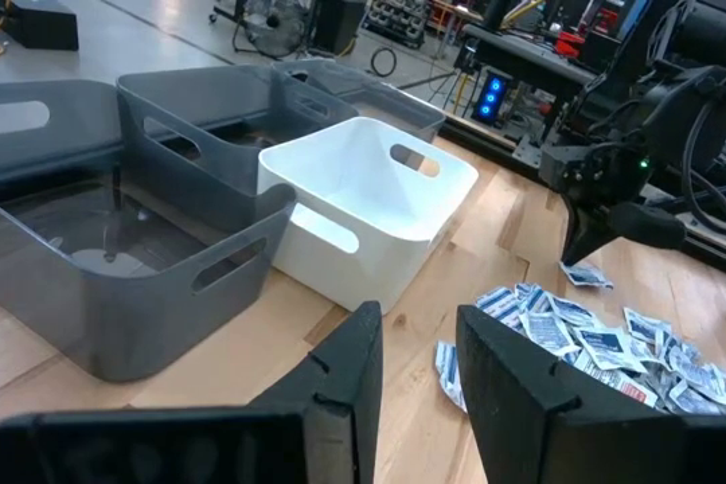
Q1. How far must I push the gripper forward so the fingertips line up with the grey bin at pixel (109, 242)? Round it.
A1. ~22 cm

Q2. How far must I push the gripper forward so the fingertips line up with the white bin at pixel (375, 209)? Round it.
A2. ~37 cm

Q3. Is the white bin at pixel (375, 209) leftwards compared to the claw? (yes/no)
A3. yes

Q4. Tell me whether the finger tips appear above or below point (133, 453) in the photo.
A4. above

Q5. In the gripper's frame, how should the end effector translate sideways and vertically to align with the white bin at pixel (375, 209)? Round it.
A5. left: 2 cm, down: 7 cm

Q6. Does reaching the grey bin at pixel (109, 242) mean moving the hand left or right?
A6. left

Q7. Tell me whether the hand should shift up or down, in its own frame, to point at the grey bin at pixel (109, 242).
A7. down

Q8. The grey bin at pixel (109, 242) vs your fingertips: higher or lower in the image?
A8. higher

